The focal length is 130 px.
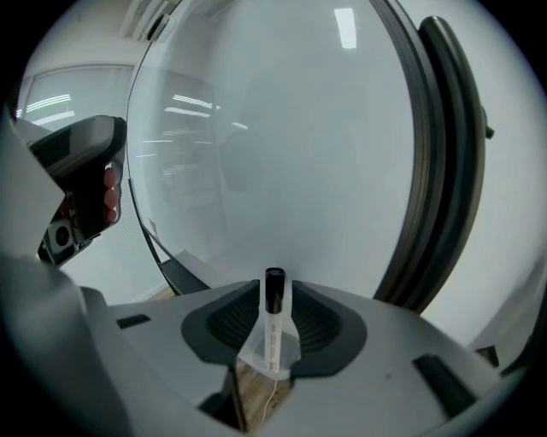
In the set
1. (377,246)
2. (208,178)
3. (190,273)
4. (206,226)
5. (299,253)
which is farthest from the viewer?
(190,273)

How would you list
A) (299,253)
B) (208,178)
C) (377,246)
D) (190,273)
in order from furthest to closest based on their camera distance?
(190,273) → (208,178) → (299,253) → (377,246)

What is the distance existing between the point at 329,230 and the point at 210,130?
0.139m

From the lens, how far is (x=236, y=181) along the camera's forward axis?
0.359ft

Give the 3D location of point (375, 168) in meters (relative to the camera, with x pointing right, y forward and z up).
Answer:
(0.056, 0.058, 0.027)

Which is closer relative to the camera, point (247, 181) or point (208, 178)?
point (247, 181)

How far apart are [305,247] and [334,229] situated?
0.027m

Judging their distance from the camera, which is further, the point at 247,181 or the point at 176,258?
the point at 176,258

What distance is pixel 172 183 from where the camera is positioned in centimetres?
18.3

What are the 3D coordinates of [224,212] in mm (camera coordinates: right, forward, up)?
(-53, 132, 5)

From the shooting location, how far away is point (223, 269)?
177 millimetres

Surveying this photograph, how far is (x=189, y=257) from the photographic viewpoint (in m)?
0.241

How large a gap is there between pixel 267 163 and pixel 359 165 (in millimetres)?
60

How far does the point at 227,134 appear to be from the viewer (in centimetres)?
9.7

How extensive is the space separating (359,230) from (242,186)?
0.096 m

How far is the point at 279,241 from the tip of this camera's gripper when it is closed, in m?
0.035

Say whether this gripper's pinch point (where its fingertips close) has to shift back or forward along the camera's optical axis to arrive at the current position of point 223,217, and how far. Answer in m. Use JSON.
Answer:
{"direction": "forward", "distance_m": 0.029}

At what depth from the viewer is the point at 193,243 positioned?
0.204 meters

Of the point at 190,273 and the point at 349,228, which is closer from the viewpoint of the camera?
the point at 349,228

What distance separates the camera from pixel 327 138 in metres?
0.065

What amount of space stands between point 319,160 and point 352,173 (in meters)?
0.021

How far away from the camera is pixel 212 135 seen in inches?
4.16

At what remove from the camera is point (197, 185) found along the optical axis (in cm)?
14.4

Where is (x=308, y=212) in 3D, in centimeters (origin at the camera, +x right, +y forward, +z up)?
(2.4, 8.8, 0.4)

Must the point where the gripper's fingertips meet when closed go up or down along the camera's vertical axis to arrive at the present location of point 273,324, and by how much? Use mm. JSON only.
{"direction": "down", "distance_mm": 60}

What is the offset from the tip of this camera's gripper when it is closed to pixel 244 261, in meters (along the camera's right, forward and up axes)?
(-0.027, 0.036, 0.002)

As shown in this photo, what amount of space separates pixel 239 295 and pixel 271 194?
7.5 cm
